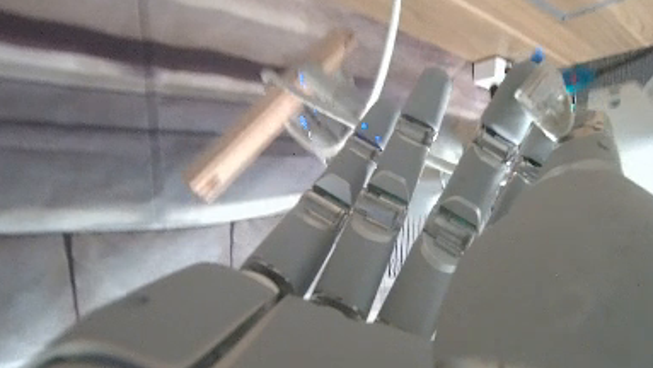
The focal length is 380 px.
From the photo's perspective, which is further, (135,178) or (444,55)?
(444,55)

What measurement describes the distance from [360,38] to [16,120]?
0.51 meters

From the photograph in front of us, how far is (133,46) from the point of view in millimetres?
610

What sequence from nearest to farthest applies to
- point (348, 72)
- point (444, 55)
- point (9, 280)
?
point (9, 280) < point (348, 72) < point (444, 55)

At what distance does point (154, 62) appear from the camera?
61.6 cm

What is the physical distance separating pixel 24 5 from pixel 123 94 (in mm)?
118

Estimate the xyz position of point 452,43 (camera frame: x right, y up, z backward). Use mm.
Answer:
(279, 283, -829)

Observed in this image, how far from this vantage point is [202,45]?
64.4 cm

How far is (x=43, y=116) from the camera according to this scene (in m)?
0.57

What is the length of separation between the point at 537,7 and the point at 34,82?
0.72 m

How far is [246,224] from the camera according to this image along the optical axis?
0.65 meters

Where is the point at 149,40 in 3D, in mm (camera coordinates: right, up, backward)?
(-226, 174, -618)

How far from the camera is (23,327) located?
0.53 m

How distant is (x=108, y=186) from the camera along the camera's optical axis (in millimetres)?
575

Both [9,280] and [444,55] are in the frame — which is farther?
[444,55]

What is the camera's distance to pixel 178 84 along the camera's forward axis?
624mm

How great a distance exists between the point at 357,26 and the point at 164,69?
33.9cm

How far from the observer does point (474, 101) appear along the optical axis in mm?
905

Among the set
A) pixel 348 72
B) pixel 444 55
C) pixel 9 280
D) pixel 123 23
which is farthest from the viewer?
pixel 444 55

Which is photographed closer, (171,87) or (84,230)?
(84,230)

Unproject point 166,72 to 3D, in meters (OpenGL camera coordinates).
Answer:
(-0.209, 0.137, -0.621)

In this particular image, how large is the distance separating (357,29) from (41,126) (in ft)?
1.60

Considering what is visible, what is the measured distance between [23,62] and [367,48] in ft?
1.59
